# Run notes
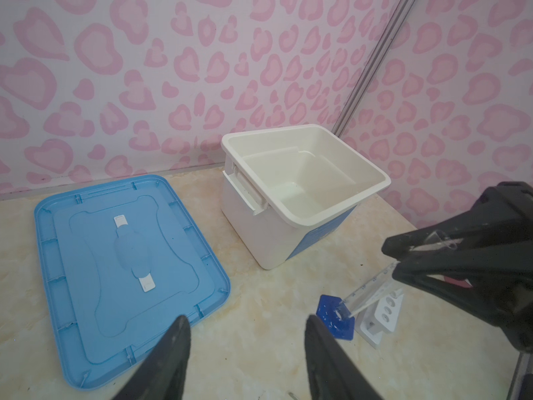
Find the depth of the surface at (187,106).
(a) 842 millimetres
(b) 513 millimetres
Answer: (b)
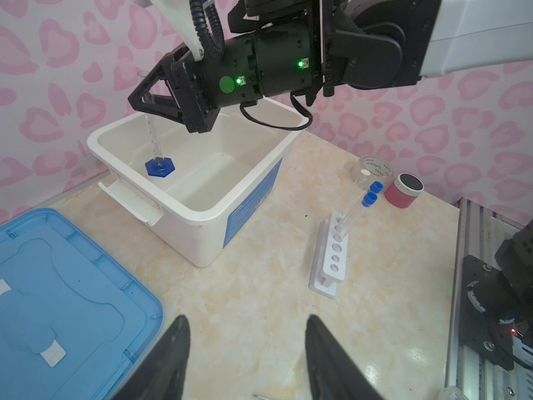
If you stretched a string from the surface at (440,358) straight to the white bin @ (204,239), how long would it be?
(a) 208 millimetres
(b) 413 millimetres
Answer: (b)
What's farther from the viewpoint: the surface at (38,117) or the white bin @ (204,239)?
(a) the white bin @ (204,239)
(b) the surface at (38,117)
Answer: (b)
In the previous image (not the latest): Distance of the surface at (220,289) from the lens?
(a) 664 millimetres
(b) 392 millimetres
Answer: (b)
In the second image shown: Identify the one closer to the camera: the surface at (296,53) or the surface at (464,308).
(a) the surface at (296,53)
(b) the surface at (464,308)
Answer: (a)
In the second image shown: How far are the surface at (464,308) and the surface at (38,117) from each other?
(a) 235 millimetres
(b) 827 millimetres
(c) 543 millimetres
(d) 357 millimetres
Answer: (b)
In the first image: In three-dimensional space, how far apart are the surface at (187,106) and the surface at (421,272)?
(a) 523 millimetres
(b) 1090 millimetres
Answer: (a)
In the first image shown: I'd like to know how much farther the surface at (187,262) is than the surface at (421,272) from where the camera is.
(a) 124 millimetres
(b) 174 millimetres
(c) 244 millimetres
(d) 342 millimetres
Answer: (c)
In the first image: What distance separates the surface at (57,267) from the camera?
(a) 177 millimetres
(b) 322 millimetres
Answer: (b)
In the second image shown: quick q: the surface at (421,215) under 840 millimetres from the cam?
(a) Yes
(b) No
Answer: (a)
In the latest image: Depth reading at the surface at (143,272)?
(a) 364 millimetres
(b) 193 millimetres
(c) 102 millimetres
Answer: (a)
